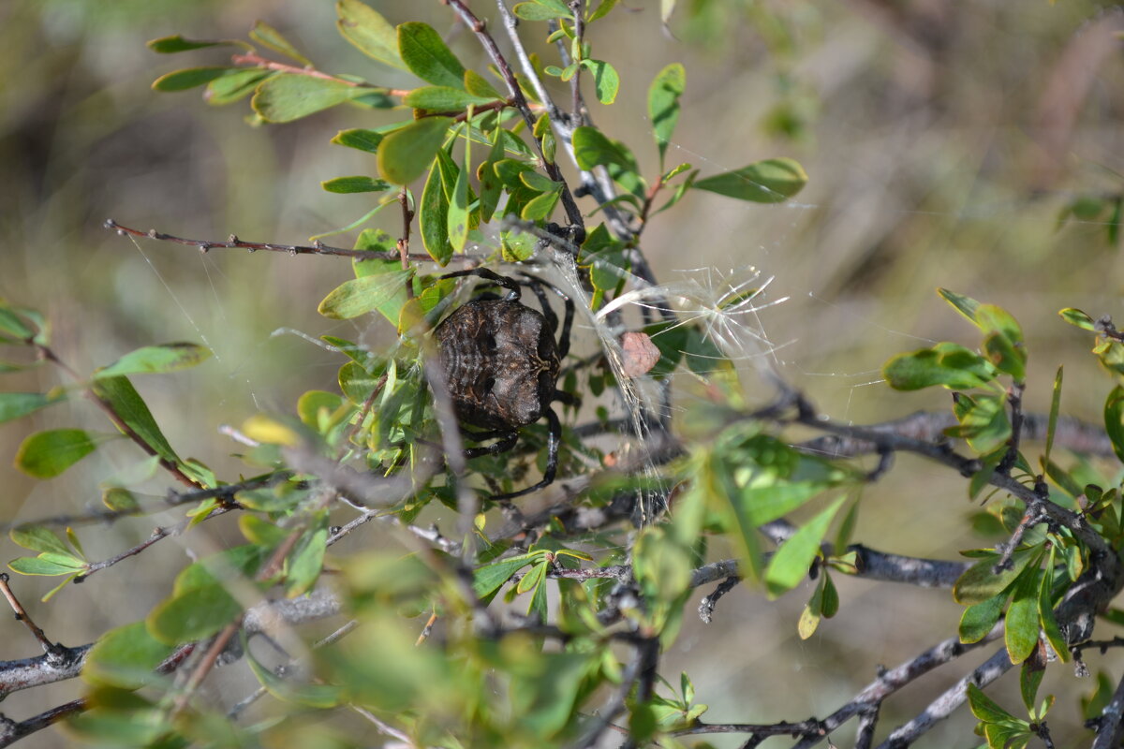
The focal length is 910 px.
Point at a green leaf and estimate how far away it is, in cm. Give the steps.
Pixel: (460, 203)
Endpoints: (454, 252), (466, 139)
Apparent size = sqrt((466 - 454)^2 + (252 - 139)^2) = 114 px
Physical size: about 1.6 cm
Depth = focal length * physical size / apparent size = 910 * 1.6 / 114 = 12.8 cm
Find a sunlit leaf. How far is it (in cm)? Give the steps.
Pixel: (759, 181)
Endpoints: (693, 186), (807, 178)
Apparent size = sqrt((807 - 693)^2 + (186 - 178)^2) = 114 px
Physical size: about 2.0 cm
Depth = focal length * physical size / apparent size = 910 * 2.0 / 114 = 16.0 cm
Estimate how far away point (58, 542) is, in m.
0.13
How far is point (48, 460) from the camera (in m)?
0.11
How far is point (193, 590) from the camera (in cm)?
9.8
